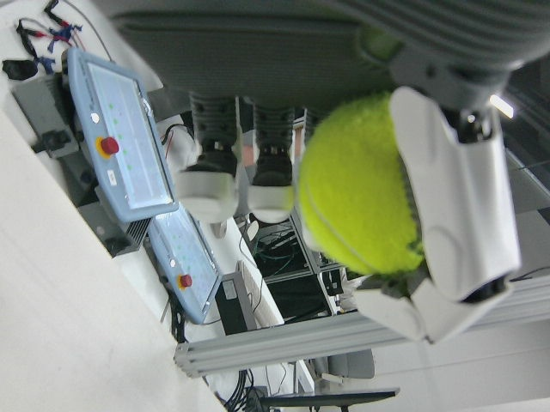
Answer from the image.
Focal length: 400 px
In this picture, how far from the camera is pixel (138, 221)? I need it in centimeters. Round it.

About 76 cm.

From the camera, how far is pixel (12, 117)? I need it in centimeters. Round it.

About 62 cm.

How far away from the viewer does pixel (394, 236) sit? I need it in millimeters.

About 109 mm.

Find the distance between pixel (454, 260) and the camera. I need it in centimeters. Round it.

About 9 cm.

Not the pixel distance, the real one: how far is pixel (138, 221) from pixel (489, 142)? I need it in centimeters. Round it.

About 75 cm.

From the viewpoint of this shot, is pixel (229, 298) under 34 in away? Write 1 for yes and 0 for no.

0

